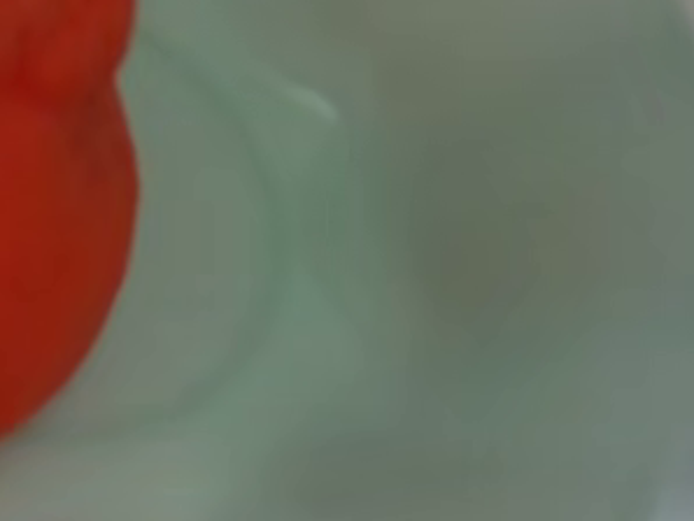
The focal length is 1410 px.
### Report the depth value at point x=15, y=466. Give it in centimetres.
22.1 cm

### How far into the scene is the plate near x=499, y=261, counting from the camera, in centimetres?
26.8 cm

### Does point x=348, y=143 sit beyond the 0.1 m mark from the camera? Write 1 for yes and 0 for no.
1

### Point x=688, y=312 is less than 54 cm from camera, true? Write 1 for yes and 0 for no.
1

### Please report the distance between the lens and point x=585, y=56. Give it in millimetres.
266 mm

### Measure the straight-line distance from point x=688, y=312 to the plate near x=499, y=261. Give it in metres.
0.044 m

